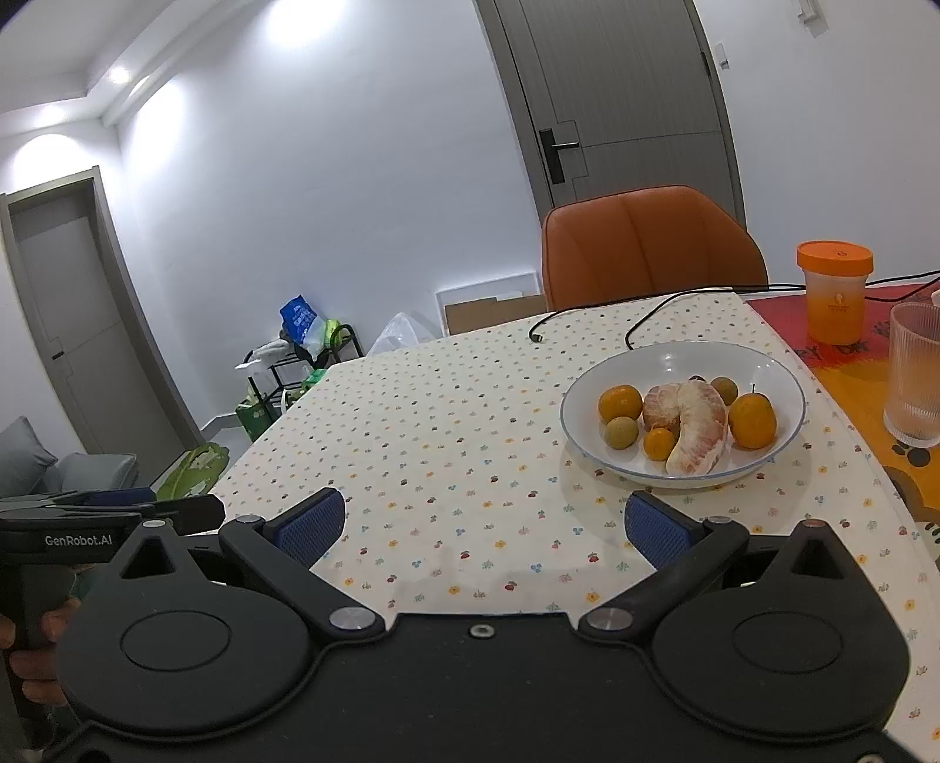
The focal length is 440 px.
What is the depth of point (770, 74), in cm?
85.9
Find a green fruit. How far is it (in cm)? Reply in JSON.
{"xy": [621, 433], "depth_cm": 33.8}
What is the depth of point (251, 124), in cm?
164.9
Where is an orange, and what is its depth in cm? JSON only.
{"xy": [621, 401], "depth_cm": 35.8}
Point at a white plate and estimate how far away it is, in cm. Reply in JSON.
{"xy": [674, 361], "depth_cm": 40.5}
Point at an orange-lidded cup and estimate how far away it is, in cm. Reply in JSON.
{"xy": [837, 269], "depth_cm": 34.3}
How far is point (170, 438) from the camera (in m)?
2.33
